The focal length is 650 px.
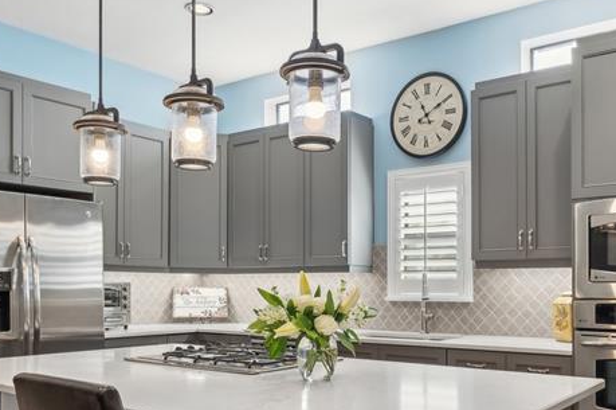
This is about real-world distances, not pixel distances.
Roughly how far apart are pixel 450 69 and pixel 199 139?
111 inches

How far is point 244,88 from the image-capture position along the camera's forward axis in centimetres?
608

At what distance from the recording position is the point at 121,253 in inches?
197

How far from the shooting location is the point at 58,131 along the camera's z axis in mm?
4453

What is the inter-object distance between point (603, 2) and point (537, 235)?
5.08 ft

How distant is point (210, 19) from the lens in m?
4.73

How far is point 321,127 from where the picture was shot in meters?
2.10

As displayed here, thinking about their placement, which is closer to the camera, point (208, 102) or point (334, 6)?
point (208, 102)

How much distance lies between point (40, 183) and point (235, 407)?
10.2 ft

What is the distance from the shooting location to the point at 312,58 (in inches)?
79.0

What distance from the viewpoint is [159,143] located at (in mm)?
5432

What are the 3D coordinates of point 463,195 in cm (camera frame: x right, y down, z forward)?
(109, -5, 450)

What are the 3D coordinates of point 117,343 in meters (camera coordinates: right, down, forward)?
(-1.33, 0.99, 4.55)

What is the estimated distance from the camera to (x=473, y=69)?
4604 millimetres

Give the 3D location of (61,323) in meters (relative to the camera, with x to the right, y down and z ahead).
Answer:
(-1.52, 0.75, 4.05)

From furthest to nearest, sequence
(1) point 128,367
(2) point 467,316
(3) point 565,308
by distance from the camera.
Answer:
(2) point 467,316
(3) point 565,308
(1) point 128,367

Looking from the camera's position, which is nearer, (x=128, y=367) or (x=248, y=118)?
(x=128, y=367)

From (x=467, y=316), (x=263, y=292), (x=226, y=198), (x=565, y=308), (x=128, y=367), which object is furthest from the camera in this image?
(x=226, y=198)

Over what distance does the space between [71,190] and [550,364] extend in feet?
10.6

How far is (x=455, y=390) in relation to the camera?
194 centimetres

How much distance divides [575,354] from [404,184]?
6.39ft

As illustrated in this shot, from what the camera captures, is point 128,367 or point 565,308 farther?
point 565,308

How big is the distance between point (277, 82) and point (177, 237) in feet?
5.23
